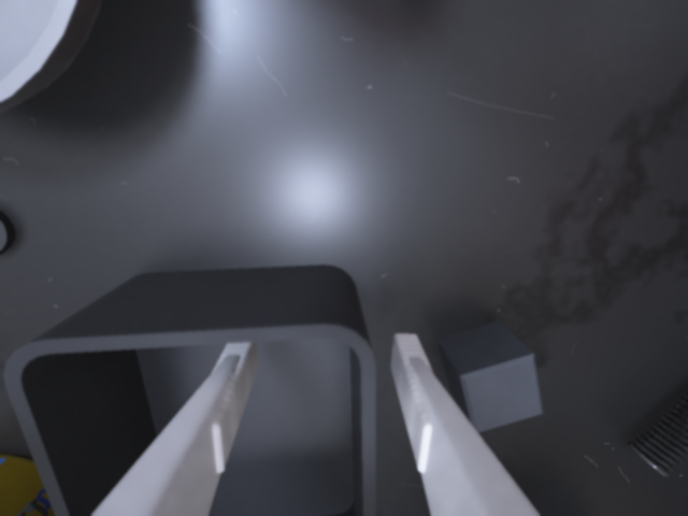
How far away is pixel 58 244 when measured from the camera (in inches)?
4.46

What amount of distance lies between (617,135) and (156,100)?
153 mm

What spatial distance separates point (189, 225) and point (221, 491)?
11.8 cm

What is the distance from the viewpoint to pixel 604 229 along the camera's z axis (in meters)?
0.12

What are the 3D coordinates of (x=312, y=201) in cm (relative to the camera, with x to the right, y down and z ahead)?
(-1.1, -2.0, 11.4)

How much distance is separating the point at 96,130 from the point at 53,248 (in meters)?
0.04

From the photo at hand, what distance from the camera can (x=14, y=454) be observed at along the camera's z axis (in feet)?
0.45

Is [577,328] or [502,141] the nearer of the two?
[502,141]

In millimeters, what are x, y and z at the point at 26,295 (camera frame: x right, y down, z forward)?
(-113, 13, 118)

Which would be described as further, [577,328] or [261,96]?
[577,328]

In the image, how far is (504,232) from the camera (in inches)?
4.80

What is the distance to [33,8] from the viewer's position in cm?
9.1

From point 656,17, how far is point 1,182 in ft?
0.71

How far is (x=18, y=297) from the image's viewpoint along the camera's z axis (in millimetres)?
118

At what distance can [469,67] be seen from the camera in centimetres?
10.5

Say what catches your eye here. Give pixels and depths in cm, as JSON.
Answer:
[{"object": "tray", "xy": [144, 389], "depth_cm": 12.8}, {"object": "cube", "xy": [491, 376], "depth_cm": 10.9}]

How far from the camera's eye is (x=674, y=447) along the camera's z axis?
135 millimetres
